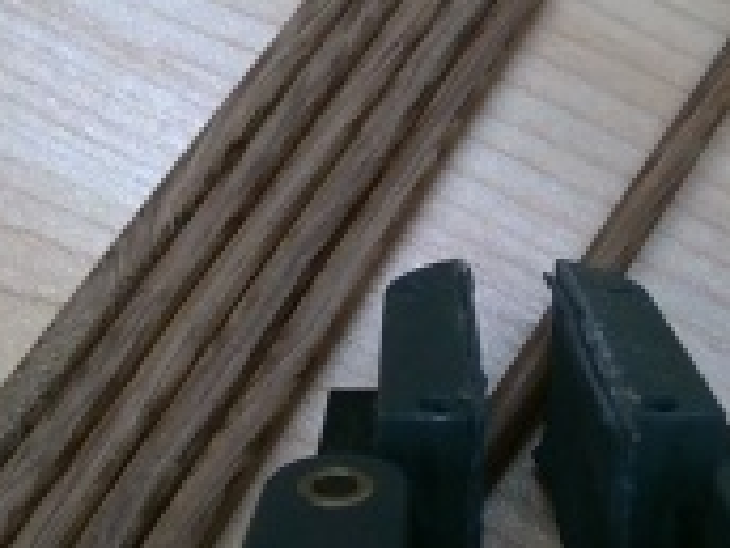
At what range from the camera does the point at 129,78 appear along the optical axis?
0.133 metres

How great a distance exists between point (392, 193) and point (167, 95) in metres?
0.036

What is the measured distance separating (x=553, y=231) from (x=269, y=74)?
0.144 feet

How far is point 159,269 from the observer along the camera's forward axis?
0.118 meters

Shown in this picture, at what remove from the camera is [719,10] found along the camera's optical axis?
0.129 metres

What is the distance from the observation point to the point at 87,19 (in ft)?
0.448

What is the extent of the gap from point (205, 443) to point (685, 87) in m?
0.080

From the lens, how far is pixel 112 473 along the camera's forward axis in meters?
0.111

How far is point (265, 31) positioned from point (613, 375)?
80 mm

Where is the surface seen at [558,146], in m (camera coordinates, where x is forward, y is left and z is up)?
(0.124, -0.027, 0.017)

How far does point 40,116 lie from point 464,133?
0.194ft

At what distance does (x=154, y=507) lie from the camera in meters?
0.111

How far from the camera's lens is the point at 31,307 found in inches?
4.85

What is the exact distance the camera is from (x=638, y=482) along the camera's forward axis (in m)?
0.071

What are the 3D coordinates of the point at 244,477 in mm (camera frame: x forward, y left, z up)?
(114, 14, -25)

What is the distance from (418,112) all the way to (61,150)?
1.94 inches

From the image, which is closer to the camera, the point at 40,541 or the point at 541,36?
the point at 40,541

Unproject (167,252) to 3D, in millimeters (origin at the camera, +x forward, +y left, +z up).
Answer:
(119, 25, 3)

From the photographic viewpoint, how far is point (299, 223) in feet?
0.393
